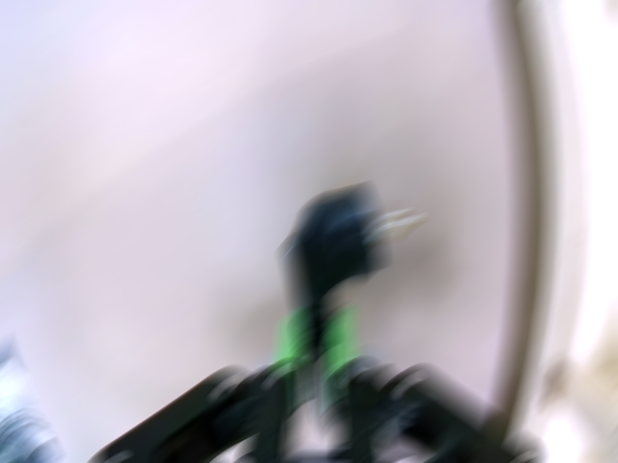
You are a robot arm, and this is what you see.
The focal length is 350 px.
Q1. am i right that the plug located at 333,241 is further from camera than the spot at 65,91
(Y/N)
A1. N

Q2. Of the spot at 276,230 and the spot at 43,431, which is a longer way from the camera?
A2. the spot at 43,431

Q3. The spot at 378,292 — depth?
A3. ~18.6 cm

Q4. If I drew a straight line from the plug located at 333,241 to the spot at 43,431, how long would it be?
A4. ~34.1 cm

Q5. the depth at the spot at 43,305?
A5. ~20.3 cm

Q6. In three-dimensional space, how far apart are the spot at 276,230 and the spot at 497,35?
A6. ~17.1 cm

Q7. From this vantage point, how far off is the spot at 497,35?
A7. ~15.6 cm

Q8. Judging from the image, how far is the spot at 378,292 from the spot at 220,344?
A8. ~9.7 cm

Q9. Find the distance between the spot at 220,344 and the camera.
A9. ~19.7 cm

